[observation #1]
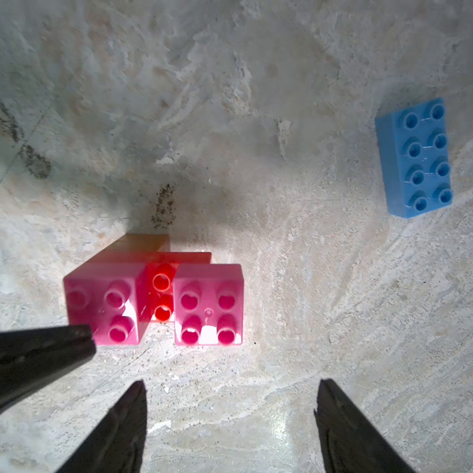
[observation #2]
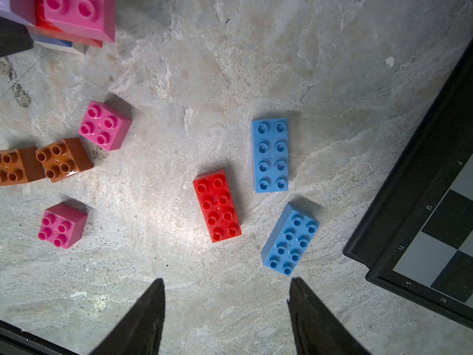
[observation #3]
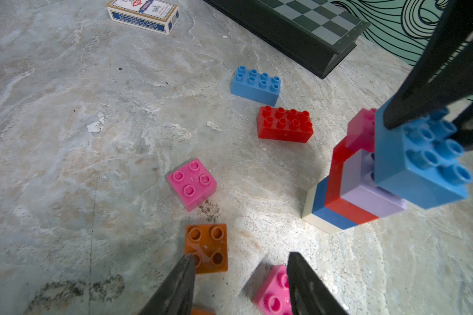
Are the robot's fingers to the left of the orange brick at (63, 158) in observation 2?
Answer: nope
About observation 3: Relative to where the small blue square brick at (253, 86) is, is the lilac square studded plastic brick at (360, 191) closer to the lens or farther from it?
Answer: closer
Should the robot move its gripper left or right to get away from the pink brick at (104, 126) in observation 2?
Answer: right
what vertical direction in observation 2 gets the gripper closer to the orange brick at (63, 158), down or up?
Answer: up
